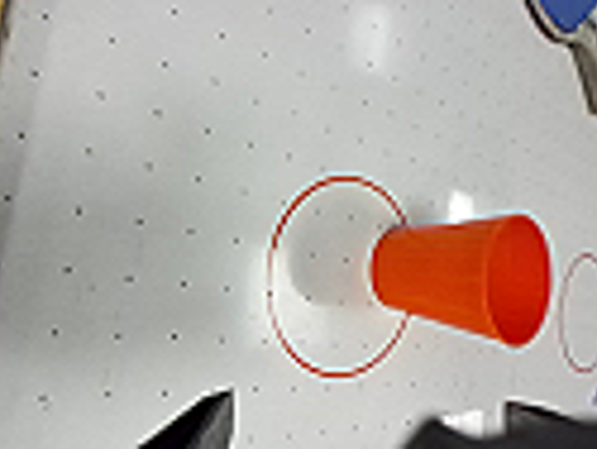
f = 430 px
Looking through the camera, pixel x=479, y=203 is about 35.1 centimetres away.
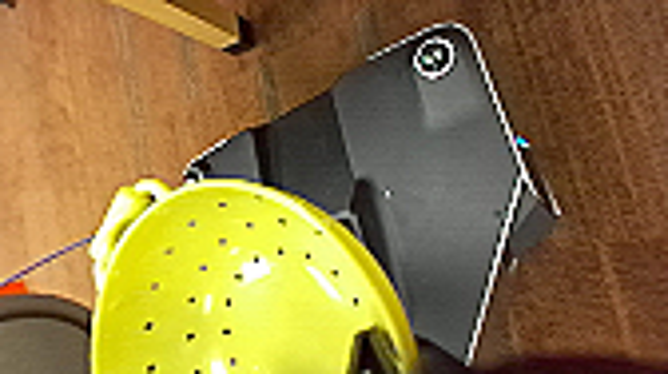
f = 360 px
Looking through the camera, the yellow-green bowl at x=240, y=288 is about 17.5 centimetres away.
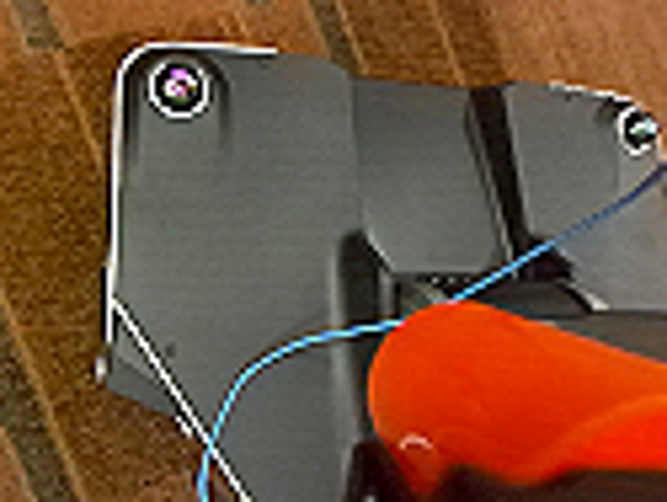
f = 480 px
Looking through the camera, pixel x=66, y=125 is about 65.6 centimetres away.
